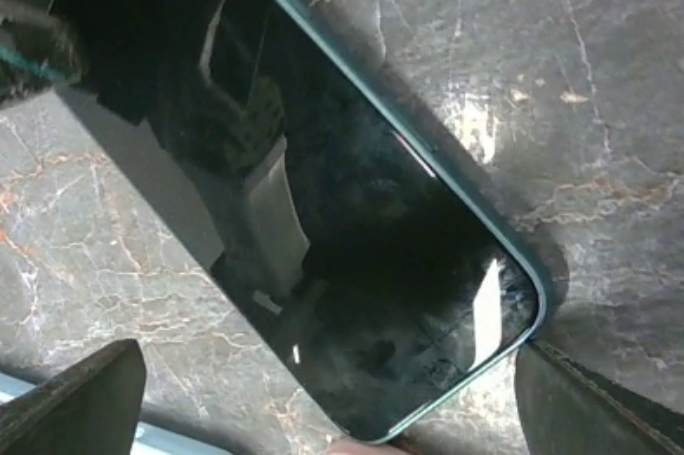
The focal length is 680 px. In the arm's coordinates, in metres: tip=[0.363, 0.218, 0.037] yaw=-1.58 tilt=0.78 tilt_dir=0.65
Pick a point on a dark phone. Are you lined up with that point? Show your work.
Dark phone: pixel (377, 273)
Going straight down, the gripper lands at: (369, 329)
Gap right in the image ≈ 0.002 m
Gap up in the image ≈ 0.015 m
Image right, in the arm's axes = (cos(yaw), sin(yaw)) = (cos(-1.58), sin(-1.58)) = (-0.009, -1.000)
Image up, in the arm's axes = (-sin(yaw), cos(yaw)) = (1.000, -0.009)
Move = gap right × image right + gap up × image up = 0.002 × (-0.009, -1.000) + 0.015 × (1.000, -0.009) = (0.015, -0.002) m
Goal = tip + move = (0.363, 0.218) + (0.015, -0.002) = (0.378, 0.216) m
Distance to move = √(0.015² + (-0.002)²) = 0.015 m
Lined up (within 0.02 m)? 0.015 < 0.02, so yes
